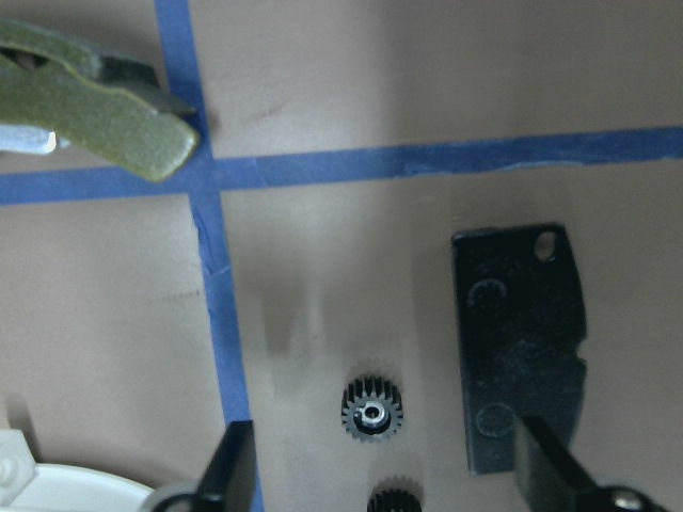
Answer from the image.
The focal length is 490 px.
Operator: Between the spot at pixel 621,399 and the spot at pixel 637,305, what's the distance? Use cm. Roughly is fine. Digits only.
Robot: 4
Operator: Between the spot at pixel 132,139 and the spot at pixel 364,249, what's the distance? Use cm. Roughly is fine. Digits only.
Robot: 8
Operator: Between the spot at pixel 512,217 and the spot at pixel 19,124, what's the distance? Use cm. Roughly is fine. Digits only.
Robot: 15
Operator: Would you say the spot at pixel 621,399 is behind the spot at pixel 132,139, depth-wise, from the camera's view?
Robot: yes
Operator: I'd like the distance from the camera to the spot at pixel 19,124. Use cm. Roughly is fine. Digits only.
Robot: 14
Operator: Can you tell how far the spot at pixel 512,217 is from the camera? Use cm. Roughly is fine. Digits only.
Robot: 16
